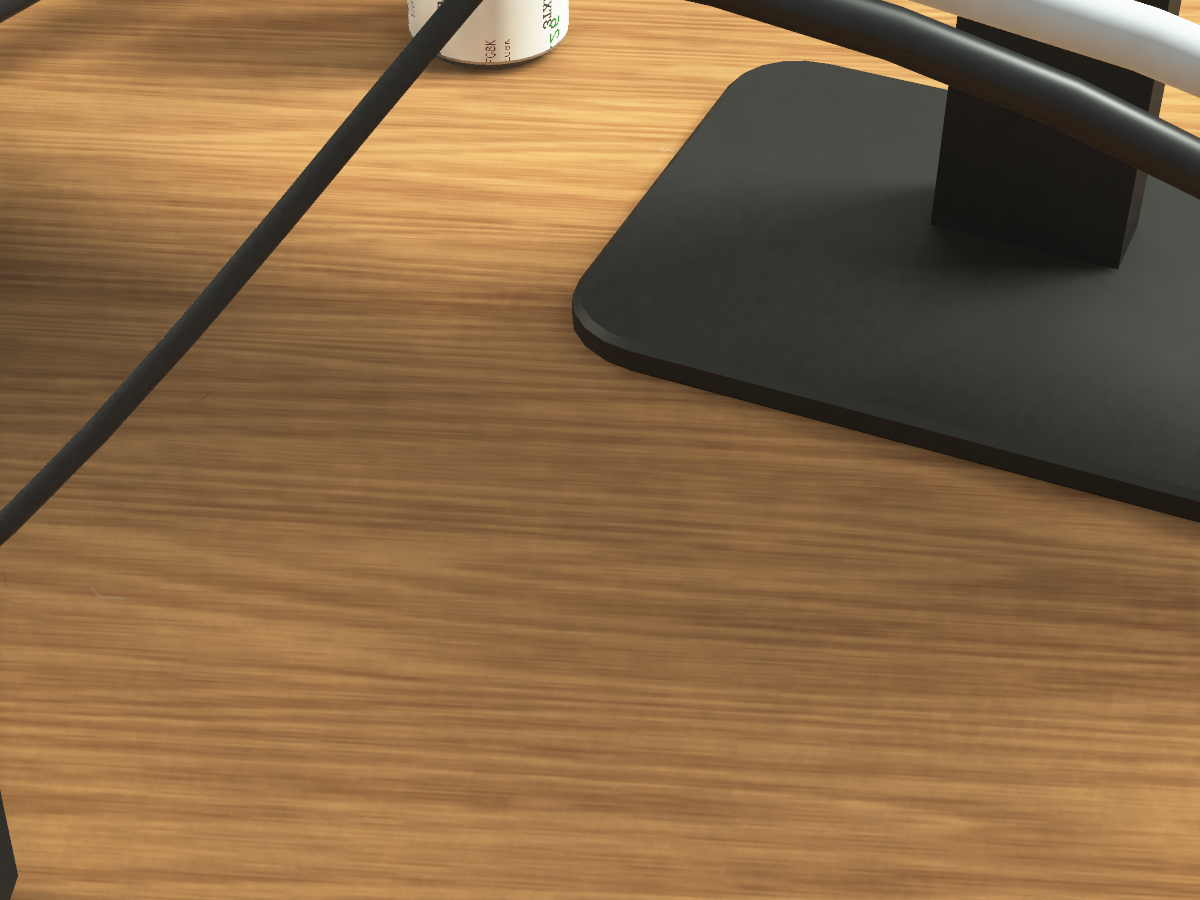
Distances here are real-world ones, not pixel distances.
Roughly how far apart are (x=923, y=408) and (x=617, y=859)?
0.167 meters

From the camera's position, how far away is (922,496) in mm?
585

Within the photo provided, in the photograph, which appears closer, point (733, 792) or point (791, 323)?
point (733, 792)

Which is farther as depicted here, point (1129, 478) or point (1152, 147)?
point (1129, 478)

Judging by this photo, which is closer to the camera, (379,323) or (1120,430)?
(1120,430)

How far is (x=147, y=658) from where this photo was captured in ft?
1.752

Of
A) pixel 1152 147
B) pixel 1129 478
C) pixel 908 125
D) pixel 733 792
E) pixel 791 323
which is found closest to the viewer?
pixel 1152 147

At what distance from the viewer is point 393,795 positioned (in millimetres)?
502

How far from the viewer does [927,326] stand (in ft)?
2.054

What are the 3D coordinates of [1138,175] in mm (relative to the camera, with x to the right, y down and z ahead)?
(149, -76, 636)

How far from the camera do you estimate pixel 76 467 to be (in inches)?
13.99

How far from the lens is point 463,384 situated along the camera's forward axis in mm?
619

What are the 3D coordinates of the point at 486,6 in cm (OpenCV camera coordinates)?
(-3.6, -14.1, 73.3)

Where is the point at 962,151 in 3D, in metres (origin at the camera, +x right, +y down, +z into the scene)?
(0.102, -0.084, 0.647)

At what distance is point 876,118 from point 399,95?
0.407 metres

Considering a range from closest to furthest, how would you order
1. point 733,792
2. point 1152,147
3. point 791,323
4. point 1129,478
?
point 1152,147
point 733,792
point 1129,478
point 791,323

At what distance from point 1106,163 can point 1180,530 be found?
113 mm

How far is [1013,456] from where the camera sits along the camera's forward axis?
588 millimetres

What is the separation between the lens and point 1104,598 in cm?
55.6

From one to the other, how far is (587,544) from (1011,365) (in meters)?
0.130

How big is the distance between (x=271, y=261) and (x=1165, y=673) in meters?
0.280

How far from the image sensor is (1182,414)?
23.52 inches

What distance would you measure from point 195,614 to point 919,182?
0.864 feet
